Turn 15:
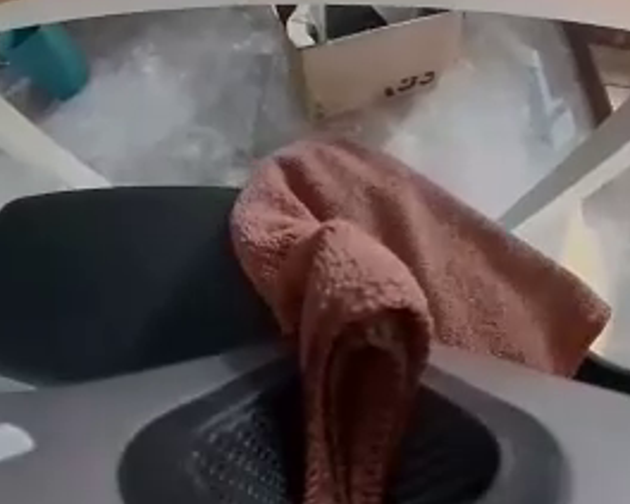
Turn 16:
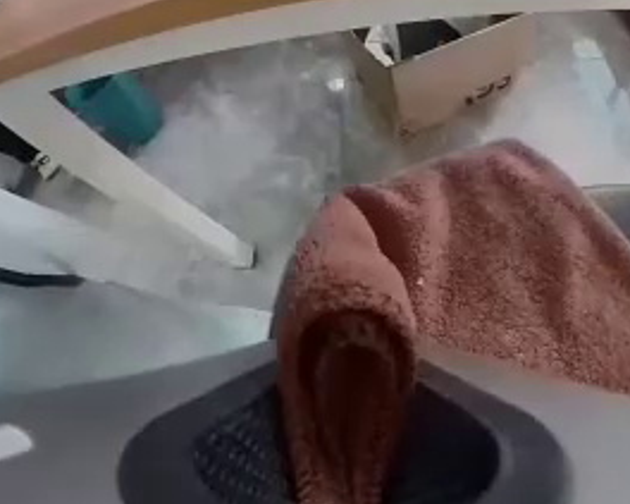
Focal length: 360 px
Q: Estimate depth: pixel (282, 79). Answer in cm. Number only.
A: 113.9
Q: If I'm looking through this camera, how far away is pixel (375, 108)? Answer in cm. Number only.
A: 100.0
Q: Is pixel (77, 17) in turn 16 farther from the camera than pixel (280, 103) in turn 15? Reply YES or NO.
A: NO.
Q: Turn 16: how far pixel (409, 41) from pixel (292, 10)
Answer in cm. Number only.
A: 78.0
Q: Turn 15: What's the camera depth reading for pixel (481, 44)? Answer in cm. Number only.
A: 96.1
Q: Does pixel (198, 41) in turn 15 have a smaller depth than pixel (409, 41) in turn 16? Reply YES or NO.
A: NO.
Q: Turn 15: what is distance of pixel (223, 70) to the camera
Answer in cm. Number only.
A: 105.2
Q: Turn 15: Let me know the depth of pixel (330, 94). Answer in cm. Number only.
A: 80.7
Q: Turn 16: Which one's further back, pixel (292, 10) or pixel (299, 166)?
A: pixel (299, 166)
